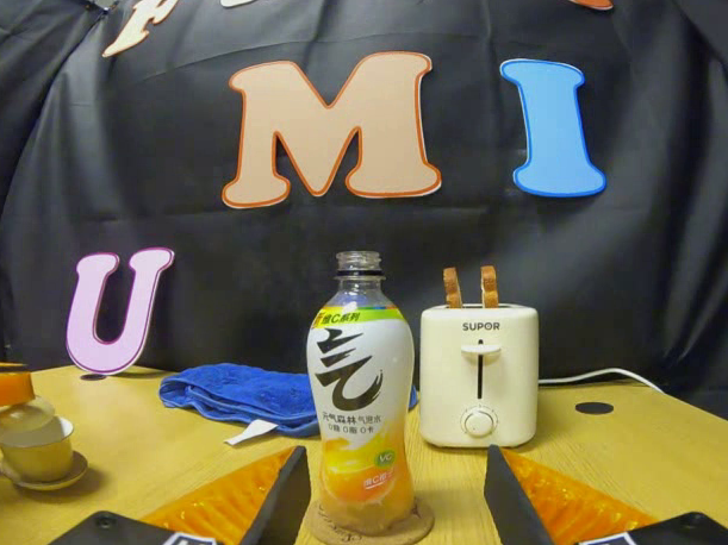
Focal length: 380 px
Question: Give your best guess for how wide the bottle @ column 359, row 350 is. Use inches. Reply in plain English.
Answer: A grasp on the bottle @ column 359, row 350 requires a jaw opening of about 2.2 in.

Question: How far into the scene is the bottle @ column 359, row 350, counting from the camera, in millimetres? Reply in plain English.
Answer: From the viewpoint of this photo, the bottle @ column 359, row 350 is 196 mm away.

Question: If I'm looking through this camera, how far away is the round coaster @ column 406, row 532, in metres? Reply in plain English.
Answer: In this image, the depth of the round coaster @ column 406, row 532 is roughly 0.216 m.

